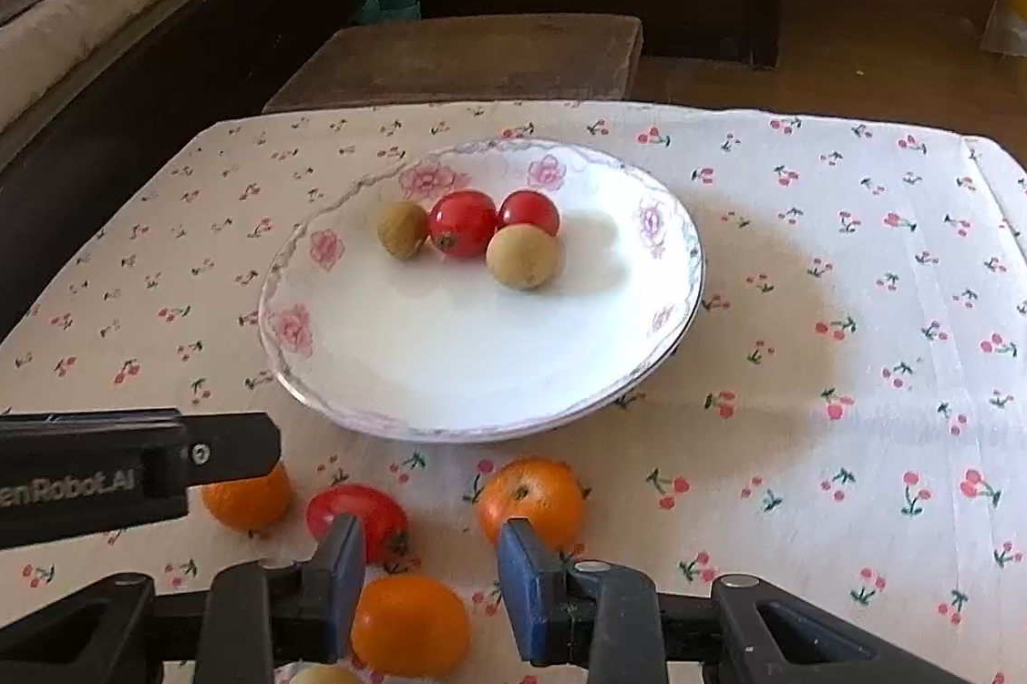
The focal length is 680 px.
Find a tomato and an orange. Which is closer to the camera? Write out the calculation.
Tomato: pixel (464, 217), depth ≈ 30.4 cm
Orange: pixel (539, 492), depth ≈ 21.4 cm
Comparison: 21.4 < 30.4
Closer: orange
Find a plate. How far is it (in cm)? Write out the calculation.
Pixel: (423, 348)
Endpoints: (264, 347), (698, 238)
Apparent size = √((698 - 264)² + (347 - 238)²) = 447 px
True size ≈ 18.3 cm
Depth = focal length × true size / apparent size = 680 × 18.3 / 447 = 27.8 cm
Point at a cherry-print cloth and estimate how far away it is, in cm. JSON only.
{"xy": [888, 418], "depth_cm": 21.3}
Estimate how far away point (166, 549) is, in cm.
25.6
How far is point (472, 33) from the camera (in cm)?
51.1
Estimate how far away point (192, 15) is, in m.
0.535
